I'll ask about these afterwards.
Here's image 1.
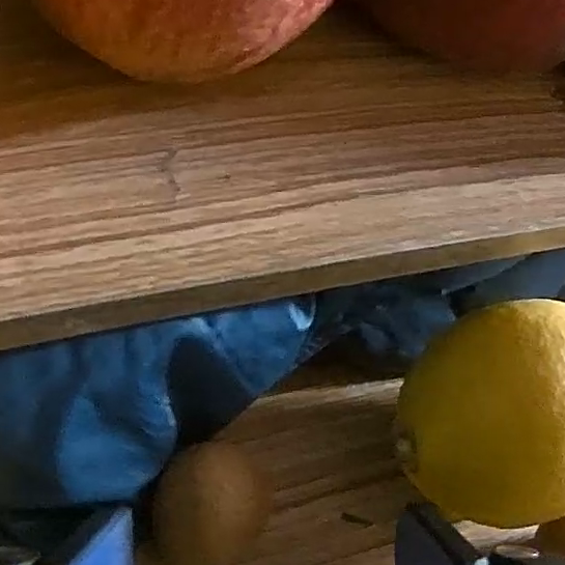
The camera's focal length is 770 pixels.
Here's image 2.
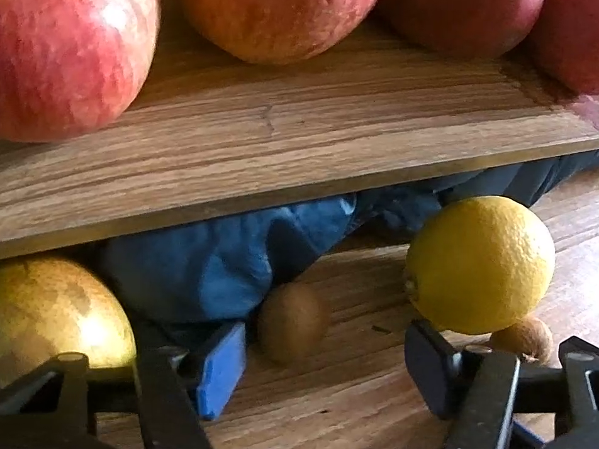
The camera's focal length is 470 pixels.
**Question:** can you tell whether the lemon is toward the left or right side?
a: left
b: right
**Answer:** b

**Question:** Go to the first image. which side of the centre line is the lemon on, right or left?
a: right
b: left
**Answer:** a

